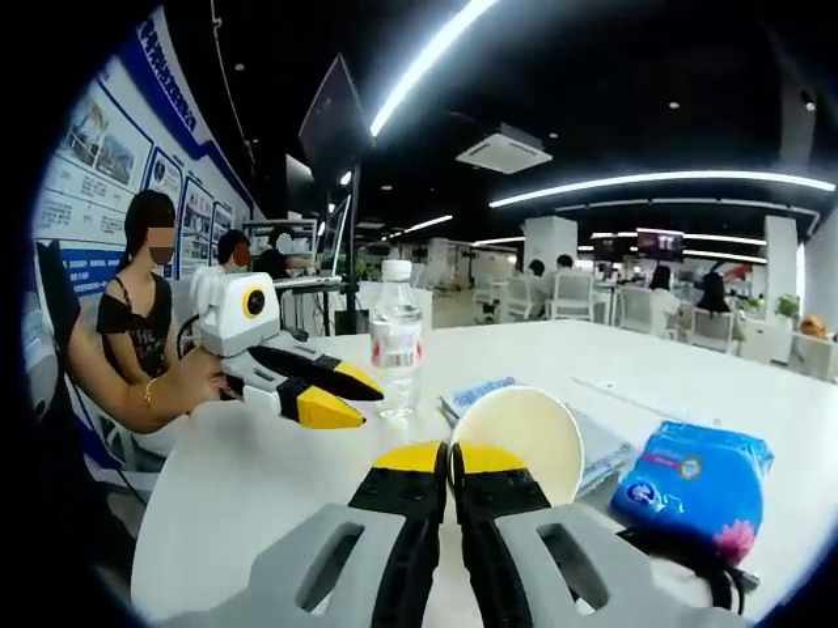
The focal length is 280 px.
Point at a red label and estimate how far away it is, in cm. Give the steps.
Position in the image: (396, 340)
Edges: (372, 346), (422, 344)
Apparent size = √((422 − 372)² + (346 − 344)²) = 50 px
True size ≈ 5.3 cm
Depth = focal length × true size / apparent size = 280 × 5.3 / 50 = 29.7 cm
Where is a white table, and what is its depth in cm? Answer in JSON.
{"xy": [236, 484], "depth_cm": 15.5}
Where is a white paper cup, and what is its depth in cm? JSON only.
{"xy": [524, 438], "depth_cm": 12.9}
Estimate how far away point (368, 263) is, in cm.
497.8
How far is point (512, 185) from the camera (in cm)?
438.4
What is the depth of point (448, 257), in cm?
518.8
